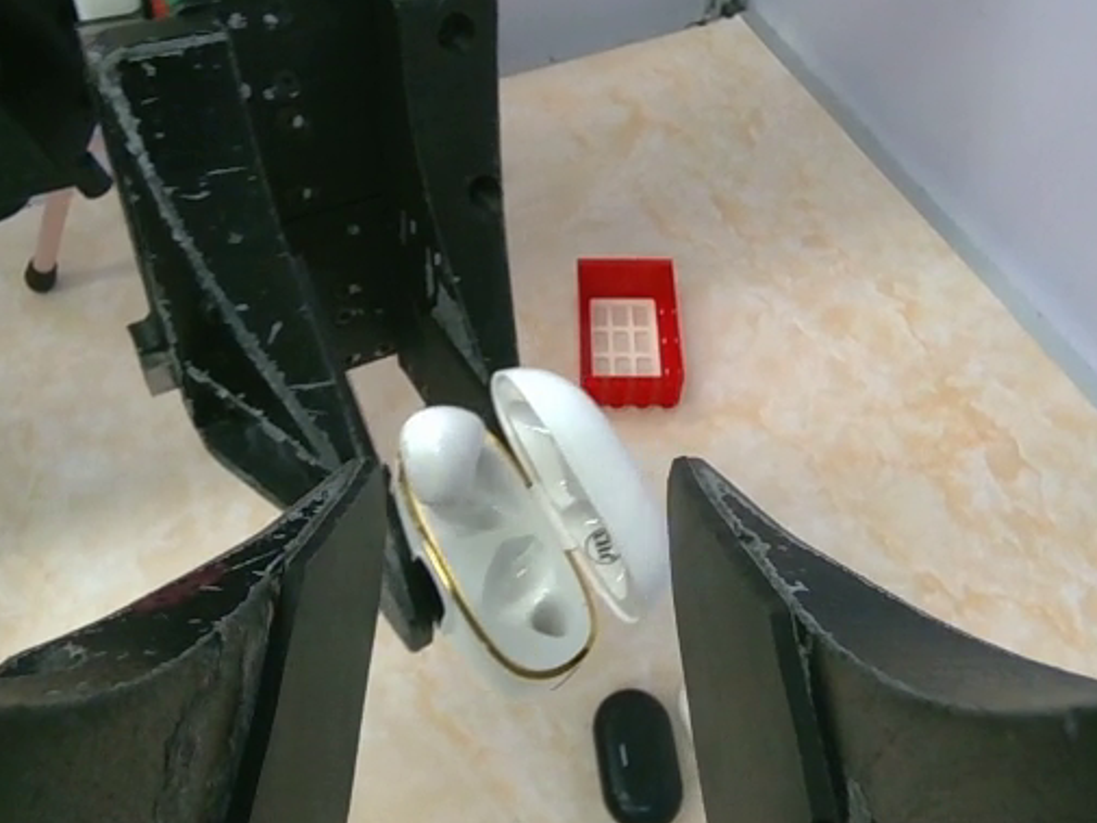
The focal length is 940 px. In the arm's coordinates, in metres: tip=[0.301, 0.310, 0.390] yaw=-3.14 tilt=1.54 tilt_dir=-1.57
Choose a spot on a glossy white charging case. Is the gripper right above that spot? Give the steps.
Glossy white charging case: at (535, 526)
Spot straight below the gripper: (523, 543)
Offset right in the picture ≈ 0.002 m
Offset up in the picture ≈ 0.004 m
Picture right, in the arm's axes = (cos(yaw), sin(yaw)) = (cos(-3.14), sin(-3.14)) = (-1.000, -0.002)
Picture up, in the arm's axes = (-sin(yaw), cos(yaw)) = (0.002, -1.000)
Move = offset right × picture right + offset up × picture up = 0.002 × (-1.000, -0.002) + 0.004 × (0.002, -1.000) = (-0.002, -0.004) m
Goal = tip + move = (0.301, 0.310) + (-0.002, -0.004) = (0.299, 0.306) m
Distance to move = √((-0.002)² + (-0.004)²) = 0.004 m
Lined up (within 0.02 m)? 0.004 < 0.02, so yes
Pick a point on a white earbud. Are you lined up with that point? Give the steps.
White earbud: at (446, 435)
Spot straight below the gripper: (523, 543)
Offset right in the picture ≈ -0.015 m
Offset up in the picture ≈ 0.017 m
Picture right, in the arm's axes = (cos(yaw), sin(yaw)) = (cos(-3.14), sin(-3.14)) = (-1.000, -0.002)
Picture up, in the arm's axes = (-sin(yaw), cos(yaw)) = (0.002, -1.000)
Move = offset right × picture right + offset up × picture up = -0.015 × (-1.000, -0.002) + 0.017 × (0.002, -1.000) = (0.015, -0.017) m
Goal = tip + move = (0.301, 0.310) + (0.015, -0.017) = (0.316, 0.293) m
Distance to move = √(0.015² + (-0.017)²) = 0.023 m
Lined up (within 0.02 m)? 0.023 ≥ 0.02, so no
